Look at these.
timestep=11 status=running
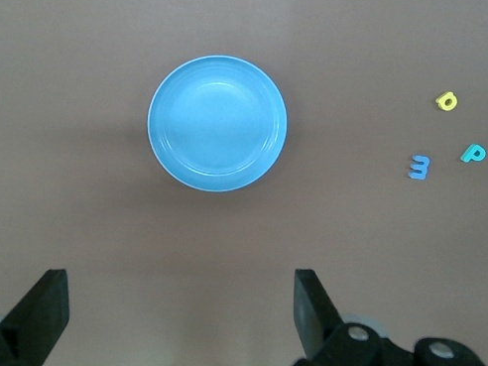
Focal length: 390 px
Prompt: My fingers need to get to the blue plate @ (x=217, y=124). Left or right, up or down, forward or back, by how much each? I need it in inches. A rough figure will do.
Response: right by 1 inch / up by 2 inches / forward by 16 inches

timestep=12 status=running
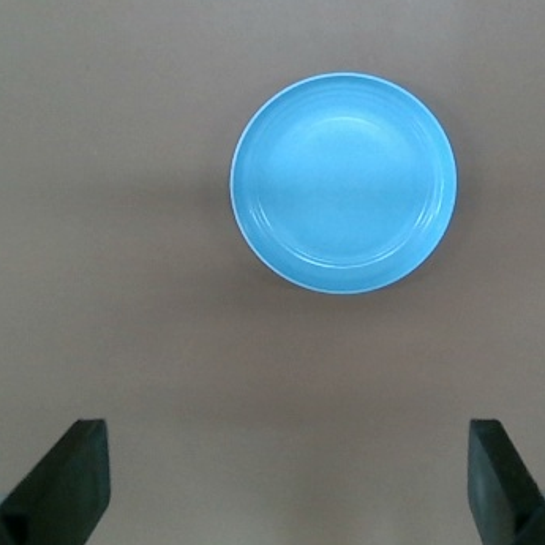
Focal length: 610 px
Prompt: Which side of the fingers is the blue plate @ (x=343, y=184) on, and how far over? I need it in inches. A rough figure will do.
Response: right by 1 inch

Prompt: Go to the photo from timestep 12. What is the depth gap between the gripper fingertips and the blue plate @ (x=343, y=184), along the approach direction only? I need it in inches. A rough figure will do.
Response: 15 inches

